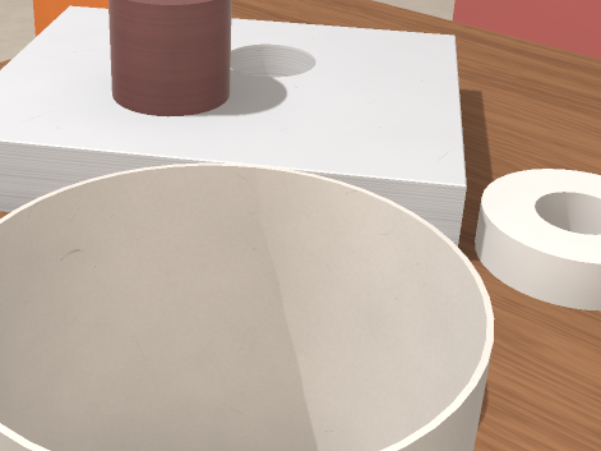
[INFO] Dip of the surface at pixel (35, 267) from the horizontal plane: 90 deg
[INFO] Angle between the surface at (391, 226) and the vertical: 0 deg
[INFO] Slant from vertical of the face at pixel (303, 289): 1 deg
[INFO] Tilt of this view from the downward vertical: 60 deg
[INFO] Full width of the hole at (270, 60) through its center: 4.3 centimeters
